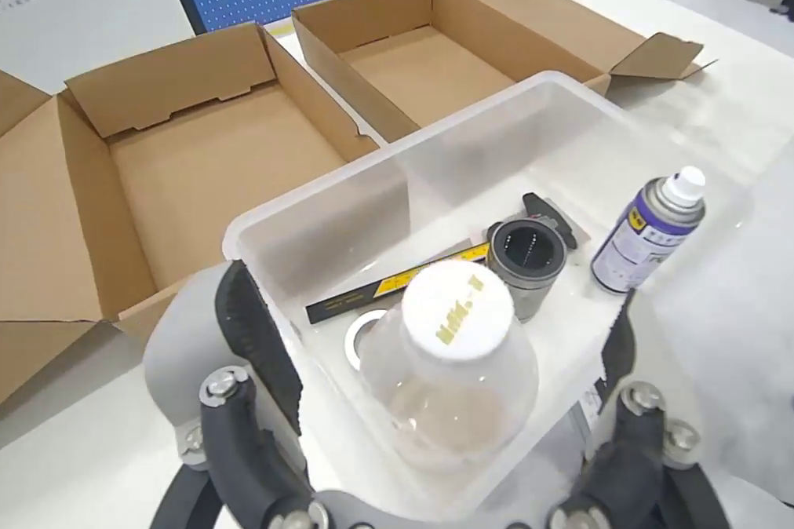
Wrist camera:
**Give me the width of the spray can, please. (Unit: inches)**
1.8

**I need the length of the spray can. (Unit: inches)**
4.5

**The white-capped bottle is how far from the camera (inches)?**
3.5

